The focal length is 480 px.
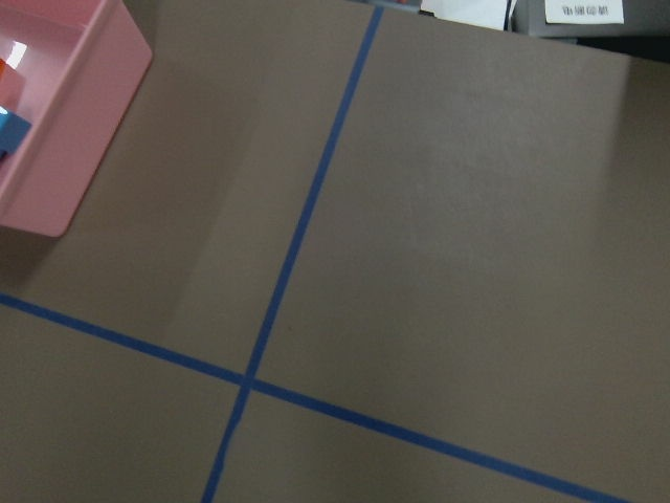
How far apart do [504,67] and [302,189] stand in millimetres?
231

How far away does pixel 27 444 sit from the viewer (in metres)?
0.444

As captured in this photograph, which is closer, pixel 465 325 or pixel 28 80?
pixel 465 325

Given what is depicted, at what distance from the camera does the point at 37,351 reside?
46.2 centimetres

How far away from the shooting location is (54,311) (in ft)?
1.538

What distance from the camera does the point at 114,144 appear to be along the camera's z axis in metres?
0.500

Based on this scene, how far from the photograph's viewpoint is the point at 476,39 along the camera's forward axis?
1.585 ft

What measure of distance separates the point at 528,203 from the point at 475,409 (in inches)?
7.46

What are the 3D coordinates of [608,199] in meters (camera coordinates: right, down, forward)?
(0.246, -0.045, 0.437)

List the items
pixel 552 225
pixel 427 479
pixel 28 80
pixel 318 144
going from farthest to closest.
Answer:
pixel 28 80 > pixel 318 144 > pixel 552 225 > pixel 427 479

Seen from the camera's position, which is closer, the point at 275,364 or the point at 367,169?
the point at 275,364

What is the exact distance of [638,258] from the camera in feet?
1.393

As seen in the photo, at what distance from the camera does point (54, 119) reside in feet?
1.357

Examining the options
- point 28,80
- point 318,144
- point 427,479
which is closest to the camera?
point 427,479

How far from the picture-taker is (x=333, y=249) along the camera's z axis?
0.454 metres

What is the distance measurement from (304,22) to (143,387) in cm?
39.6

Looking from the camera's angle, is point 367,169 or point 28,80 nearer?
point 367,169

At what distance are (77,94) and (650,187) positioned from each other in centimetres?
51.9

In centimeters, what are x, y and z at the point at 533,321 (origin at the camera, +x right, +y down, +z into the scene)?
(17.2, 6.2, 42.3)

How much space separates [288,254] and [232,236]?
0.058 metres

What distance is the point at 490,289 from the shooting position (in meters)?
0.432

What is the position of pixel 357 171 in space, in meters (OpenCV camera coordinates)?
(0.020, -0.076, 0.467)

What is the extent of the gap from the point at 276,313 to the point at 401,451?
16.1 cm
